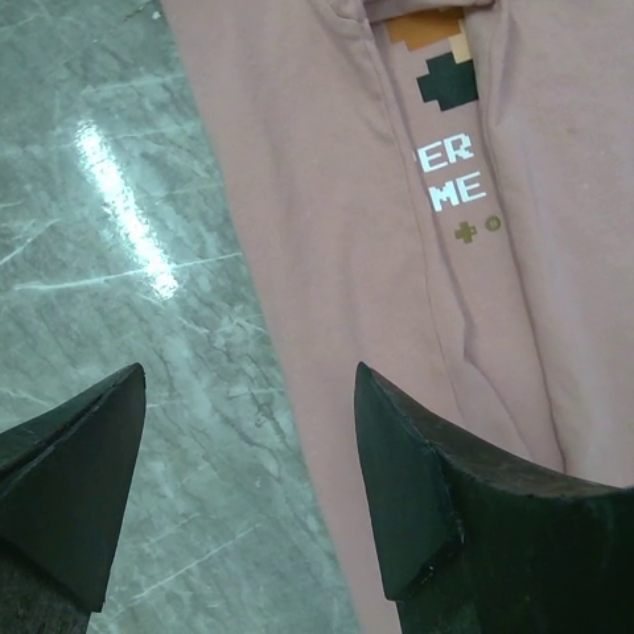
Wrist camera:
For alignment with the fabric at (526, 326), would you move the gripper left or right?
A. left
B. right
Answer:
B.
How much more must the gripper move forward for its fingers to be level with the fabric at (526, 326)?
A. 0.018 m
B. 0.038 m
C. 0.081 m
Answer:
C.
